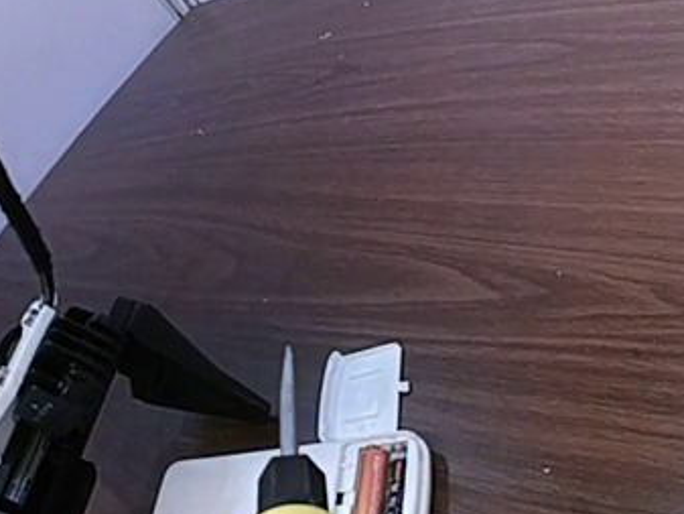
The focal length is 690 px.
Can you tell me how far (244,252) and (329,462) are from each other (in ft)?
0.626

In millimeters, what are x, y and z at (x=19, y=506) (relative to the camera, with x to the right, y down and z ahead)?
(-129, 100, 243)

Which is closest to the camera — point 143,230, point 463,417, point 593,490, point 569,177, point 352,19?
point 593,490

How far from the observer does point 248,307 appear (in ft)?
1.284

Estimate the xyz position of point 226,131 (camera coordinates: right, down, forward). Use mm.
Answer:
(-96, -105, 563)

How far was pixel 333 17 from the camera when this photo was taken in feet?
2.024

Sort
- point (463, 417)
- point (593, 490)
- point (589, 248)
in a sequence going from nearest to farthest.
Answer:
point (593, 490), point (463, 417), point (589, 248)

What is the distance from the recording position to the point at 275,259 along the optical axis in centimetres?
41.0

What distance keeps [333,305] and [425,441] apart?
0.104 metres

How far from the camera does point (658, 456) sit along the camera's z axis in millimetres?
220

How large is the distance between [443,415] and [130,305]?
0.491ft

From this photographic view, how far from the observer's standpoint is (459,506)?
0.247 metres

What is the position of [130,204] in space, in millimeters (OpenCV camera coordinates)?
(-181, -46, 572)

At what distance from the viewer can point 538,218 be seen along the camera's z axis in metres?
0.324

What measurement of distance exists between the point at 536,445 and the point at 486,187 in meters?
0.153

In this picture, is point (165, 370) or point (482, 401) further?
point (165, 370)

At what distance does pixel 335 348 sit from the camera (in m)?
0.336

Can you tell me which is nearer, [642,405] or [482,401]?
[642,405]

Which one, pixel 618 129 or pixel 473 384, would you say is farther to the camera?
pixel 618 129

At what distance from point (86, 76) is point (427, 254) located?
2.218 feet

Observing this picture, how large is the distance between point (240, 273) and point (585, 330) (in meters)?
0.221

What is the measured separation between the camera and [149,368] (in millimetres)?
313

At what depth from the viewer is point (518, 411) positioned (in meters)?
0.262
